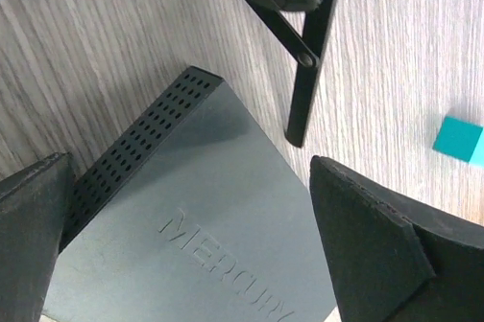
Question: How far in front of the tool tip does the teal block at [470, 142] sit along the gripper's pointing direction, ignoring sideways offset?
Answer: 7.1 centimeters

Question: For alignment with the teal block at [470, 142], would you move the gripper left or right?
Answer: Right

